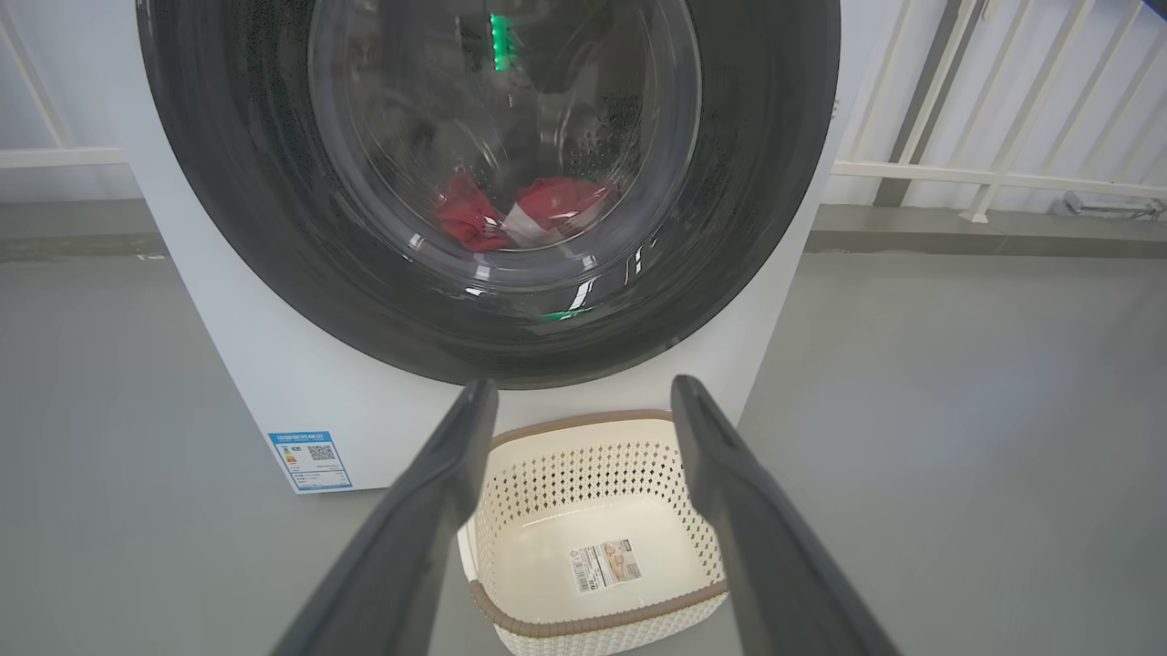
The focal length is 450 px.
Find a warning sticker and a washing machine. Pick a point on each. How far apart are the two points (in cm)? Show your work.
Warning sticker: pixel (605, 566), depth ≈ 51.9 cm
Washing machine: pixel (480, 188), depth ≈ 46.7 cm
Gap across the image ≈ 44.7 cm
Depth gap = 51.9 − 46.7 = 5.2 cm
Total distance = √(gap across the image² + depth gap²) = √(44.7² + 5.2²) = 45.0 cm
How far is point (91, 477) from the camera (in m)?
0.58
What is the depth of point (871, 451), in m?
0.67
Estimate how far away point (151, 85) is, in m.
0.26
